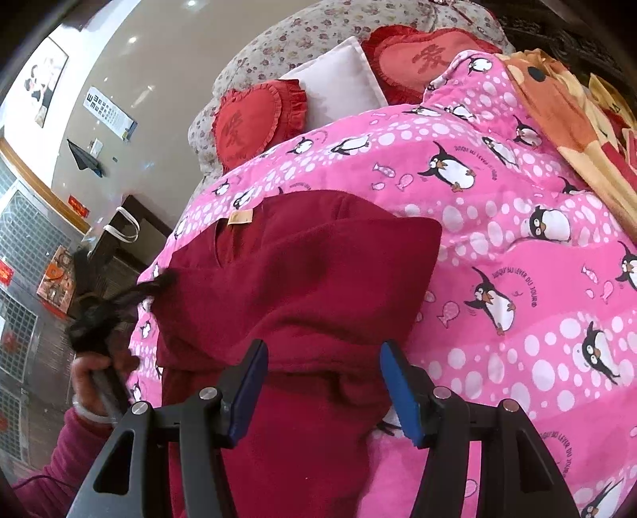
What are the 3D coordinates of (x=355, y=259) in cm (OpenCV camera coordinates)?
(2.4, -1.6, 16.8)

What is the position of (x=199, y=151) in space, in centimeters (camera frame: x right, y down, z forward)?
(-51.1, -55.4, 83.9)

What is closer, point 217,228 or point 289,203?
point 289,203

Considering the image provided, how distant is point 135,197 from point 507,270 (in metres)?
2.098

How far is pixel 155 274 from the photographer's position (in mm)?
462

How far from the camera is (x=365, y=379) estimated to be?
150 mm

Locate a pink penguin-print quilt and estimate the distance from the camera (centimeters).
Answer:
[498,223], 17.0 centimeters

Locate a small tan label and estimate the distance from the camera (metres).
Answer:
(241, 217), 0.297 metres

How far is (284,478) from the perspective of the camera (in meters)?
0.149

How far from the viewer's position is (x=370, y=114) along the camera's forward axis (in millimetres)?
296

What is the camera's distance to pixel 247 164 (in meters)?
0.465

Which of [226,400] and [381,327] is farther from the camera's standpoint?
[381,327]

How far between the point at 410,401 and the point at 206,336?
24.7 centimetres

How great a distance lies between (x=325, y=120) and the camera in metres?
0.566

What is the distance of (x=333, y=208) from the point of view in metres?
0.212

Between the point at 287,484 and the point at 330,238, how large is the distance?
0.198m

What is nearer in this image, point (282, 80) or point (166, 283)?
point (166, 283)

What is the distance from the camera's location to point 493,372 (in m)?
0.139
